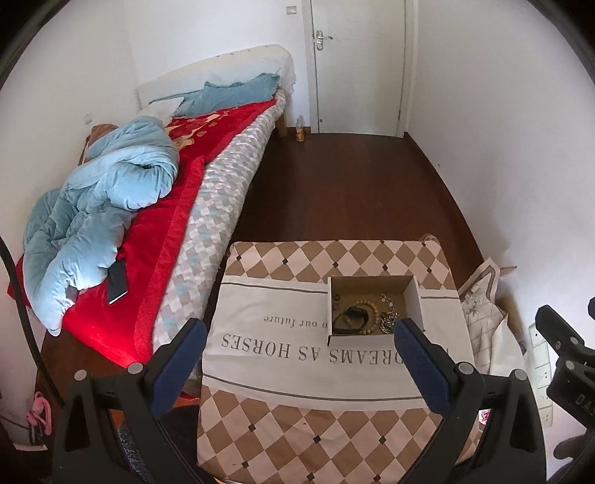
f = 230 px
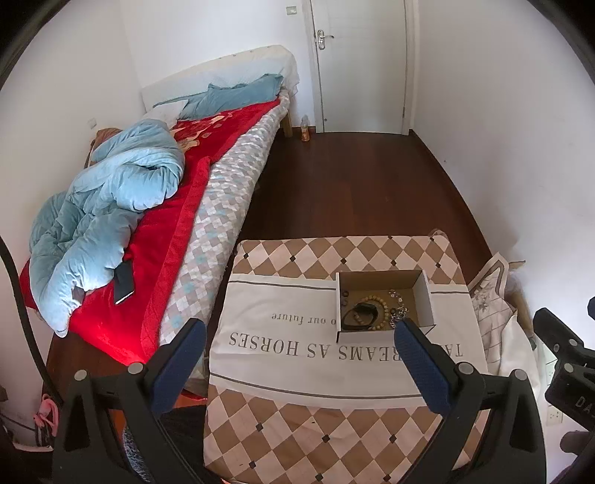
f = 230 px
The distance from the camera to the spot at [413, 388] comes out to 0.331 m.
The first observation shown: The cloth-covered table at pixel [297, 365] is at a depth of 0.399 m.
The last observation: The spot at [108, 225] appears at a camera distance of 0.514 m.
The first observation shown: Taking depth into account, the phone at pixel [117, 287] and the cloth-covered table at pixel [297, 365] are 0.499 m apart.
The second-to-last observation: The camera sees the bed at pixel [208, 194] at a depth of 0.712 m.
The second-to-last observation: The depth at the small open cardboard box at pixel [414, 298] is 0.406 m.
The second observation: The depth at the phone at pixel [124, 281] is 0.484 m.
